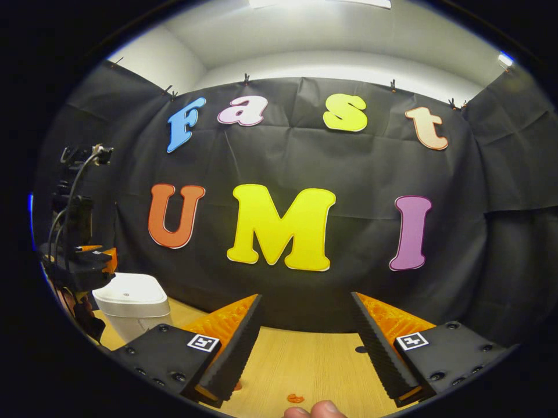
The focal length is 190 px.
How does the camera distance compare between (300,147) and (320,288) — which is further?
(300,147)

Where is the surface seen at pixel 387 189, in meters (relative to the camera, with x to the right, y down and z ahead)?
(0.383, -0.083, 0.575)

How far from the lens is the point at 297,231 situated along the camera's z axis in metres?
0.60

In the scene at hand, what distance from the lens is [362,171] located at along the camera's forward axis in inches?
24.07

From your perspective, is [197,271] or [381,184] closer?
[381,184]

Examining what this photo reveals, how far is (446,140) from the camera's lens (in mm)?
566

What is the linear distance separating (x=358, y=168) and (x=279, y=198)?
1.026 feet

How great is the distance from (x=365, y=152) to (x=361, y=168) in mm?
86

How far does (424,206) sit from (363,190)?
24.8 cm

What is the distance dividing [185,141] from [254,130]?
1.153 feet

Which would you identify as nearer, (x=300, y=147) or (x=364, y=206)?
(x=364, y=206)

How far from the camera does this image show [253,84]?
2.591ft

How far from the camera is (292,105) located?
73.7cm

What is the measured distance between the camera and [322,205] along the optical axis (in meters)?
0.60

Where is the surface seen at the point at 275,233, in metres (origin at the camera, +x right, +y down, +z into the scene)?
(-0.012, 0.092, 0.608)

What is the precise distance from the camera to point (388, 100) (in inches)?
26.85

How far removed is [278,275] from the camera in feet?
1.94

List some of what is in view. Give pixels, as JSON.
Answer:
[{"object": "bin", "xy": [129, 299]}, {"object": "small orange scrap", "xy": [294, 398]}, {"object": "red pop can", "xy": [239, 384]}]
